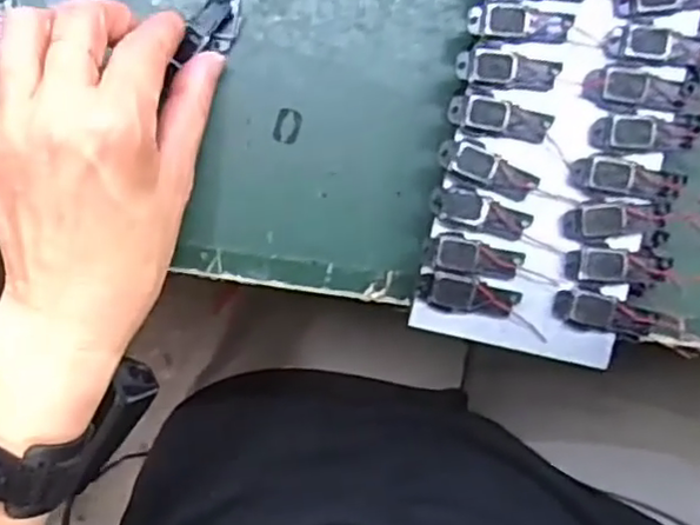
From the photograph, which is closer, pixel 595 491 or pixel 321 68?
pixel 321 68

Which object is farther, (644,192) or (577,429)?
(577,429)

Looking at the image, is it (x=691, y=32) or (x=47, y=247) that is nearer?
(x=47, y=247)

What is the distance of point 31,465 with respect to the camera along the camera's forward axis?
0.265m

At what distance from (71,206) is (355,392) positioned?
259mm

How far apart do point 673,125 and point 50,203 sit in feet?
0.792

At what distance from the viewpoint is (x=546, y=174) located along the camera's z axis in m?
0.324

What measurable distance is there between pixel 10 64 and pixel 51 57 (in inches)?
0.59

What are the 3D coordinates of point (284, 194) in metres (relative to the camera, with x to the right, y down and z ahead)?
(-0.031, -0.029, 0.329)

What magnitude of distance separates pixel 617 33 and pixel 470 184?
3.17 inches

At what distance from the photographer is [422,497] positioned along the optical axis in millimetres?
397

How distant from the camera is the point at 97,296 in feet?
0.872

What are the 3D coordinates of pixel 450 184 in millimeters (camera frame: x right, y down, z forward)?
(37, -31, 317)

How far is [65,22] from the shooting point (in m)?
0.266

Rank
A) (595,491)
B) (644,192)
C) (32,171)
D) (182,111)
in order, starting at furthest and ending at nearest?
(595,491) > (644,192) > (182,111) > (32,171)

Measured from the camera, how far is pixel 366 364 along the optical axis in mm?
483

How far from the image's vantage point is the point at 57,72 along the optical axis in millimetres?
260

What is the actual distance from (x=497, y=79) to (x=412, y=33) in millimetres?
42

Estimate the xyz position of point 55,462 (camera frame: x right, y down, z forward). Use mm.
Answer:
(-116, 78, 275)

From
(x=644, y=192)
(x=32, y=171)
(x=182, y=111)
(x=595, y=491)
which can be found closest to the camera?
(x=32, y=171)

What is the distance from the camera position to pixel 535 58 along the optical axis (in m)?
0.324

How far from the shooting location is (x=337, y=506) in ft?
1.246

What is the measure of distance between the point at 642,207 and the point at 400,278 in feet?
0.315
